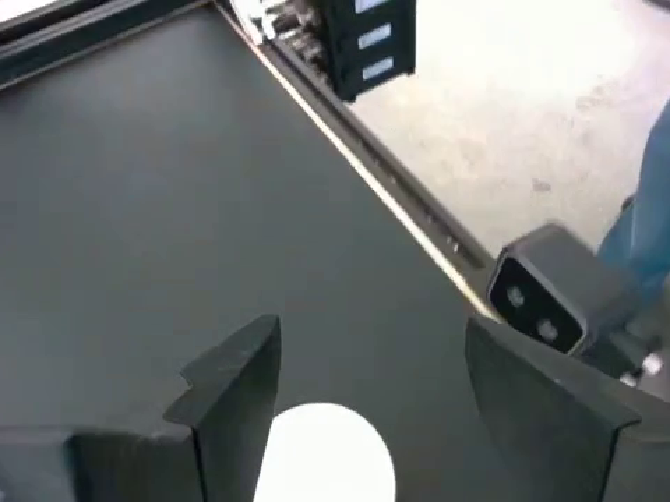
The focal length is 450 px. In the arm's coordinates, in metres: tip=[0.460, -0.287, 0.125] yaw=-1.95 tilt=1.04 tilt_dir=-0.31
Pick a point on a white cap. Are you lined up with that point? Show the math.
White cap: pixel (325, 448)
Spot straight below the gripper: (388, 455)
Gap right in the picture ≈ -0.017 m
Gap up in the picture ≈ -0.016 m
Picture right, in the arm's axes = (cos(yaw), sin(yaw)) = (cos(-1.95), sin(-1.95)) = (-0.370, -0.929)
Picture up, in the arm's axes = (-sin(yaw), cos(yaw)) = (0.929, -0.370)
Move = gap right * picture right + gap up * picture up = -0.017 * (-0.370, -0.929) + (-0.016) * (0.929, -0.370) = (-0.009, 0.022) m
New position = tip + move = (0.460, -0.287) + (-0.009, 0.022) = (0.451, -0.265) m
Length of the move = sqrt((-0.009)^2 + 0.022^2) = 0.024 m
Lined up (within 0.02 m)? 0.024 >= 0.02, so no
